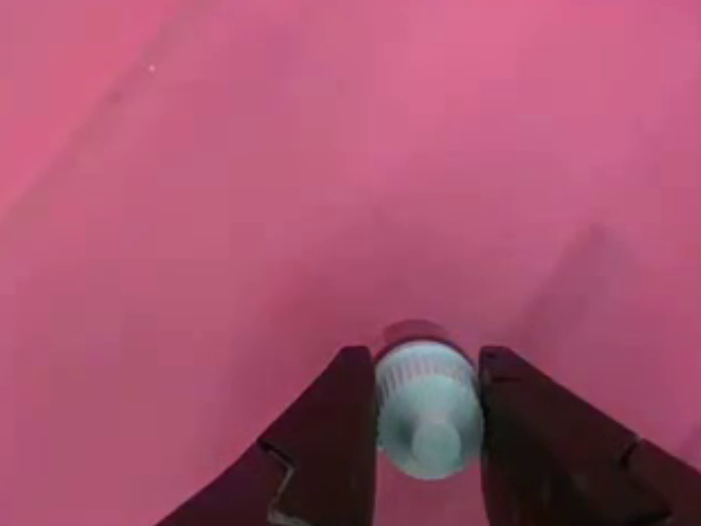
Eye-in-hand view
Find the real distance, not the image one, between the spot at (457, 153) and the spot at (88, 468).
9.3 cm
camera to the spot at (243, 425) distance pls
14.0 cm
Say which is more distant from the camera: the spot at (304, 434) or the spot at (457, 153).
the spot at (457, 153)
What's the length of the vector from the spot at (95, 131) to the spot at (126, 207)?
1.6 cm
Check: the spot at (95, 131) nearer than 7.8 cm to camera? (Y/N)
N
